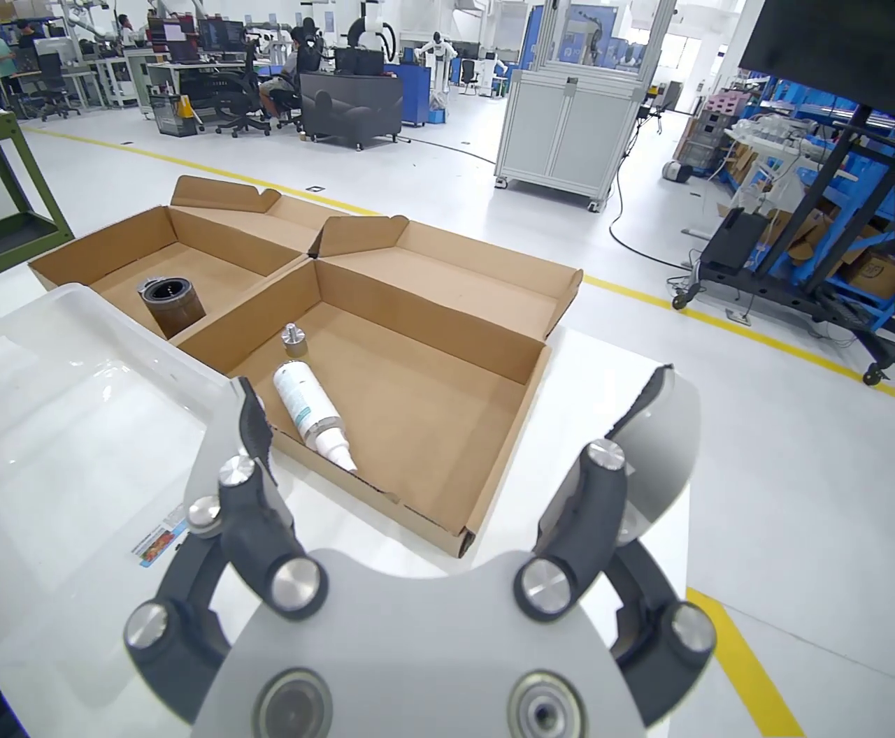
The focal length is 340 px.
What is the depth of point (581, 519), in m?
0.070
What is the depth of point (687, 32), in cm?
369.1
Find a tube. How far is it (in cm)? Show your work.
Location: (308, 412)
Opposite edges: (297, 431), (335, 409)
Apparent size = sqrt((335 - 297)**2 + (431 - 409)**2) = 44 px
Actual size ~ 3.9 cm
Depth = focal length * actual size / apparent size = 340 * 3.9 / 44 = 30.1 cm
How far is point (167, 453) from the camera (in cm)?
30.9
